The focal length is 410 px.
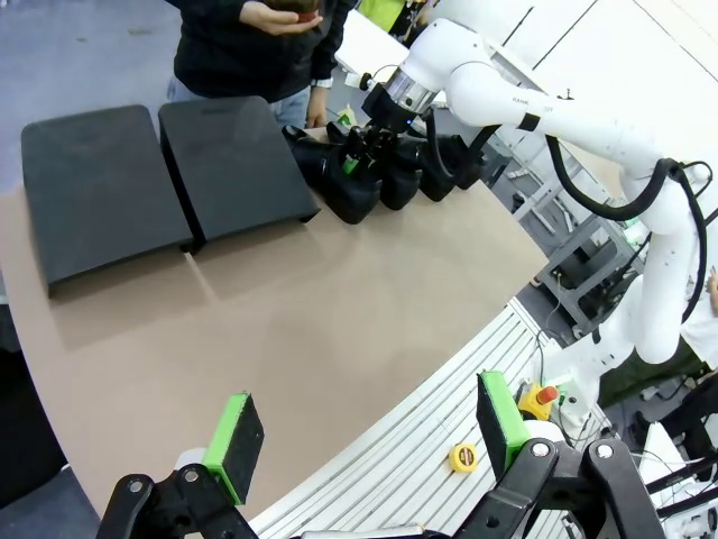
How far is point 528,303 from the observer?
248.2 centimetres

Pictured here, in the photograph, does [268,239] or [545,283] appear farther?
[545,283]

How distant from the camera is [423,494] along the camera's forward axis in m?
0.677

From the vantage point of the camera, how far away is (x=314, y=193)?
793 millimetres

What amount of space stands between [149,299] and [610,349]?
0.973 m

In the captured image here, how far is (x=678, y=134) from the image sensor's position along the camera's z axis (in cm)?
251.2

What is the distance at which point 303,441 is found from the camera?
1.655ft

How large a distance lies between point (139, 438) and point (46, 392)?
0.132m

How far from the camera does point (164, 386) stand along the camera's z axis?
0.456 m

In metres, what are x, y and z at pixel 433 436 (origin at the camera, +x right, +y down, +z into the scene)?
(0.144, 0.319, 0.766)

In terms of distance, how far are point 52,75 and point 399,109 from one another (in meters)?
2.343

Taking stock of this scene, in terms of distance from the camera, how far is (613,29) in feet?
8.297

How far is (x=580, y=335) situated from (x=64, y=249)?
2.877 meters

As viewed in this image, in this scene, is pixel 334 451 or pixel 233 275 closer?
pixel 334 451

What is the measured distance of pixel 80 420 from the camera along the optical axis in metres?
0.376

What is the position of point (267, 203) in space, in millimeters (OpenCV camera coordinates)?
(-148, -115, 623)

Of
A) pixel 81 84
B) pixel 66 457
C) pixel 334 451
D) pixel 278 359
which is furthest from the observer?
pixel 81 84

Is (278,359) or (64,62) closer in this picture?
(278,359)

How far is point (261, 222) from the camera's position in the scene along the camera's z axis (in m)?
0.603

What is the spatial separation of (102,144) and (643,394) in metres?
3.547

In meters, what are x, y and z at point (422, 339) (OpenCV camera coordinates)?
(0.107, 0.111, 0.708)

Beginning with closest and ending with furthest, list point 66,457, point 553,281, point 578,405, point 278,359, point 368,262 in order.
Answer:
point 66,457, point 278,359, point 368,262, point 578,405, point 553,281

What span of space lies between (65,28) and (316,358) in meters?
3.142
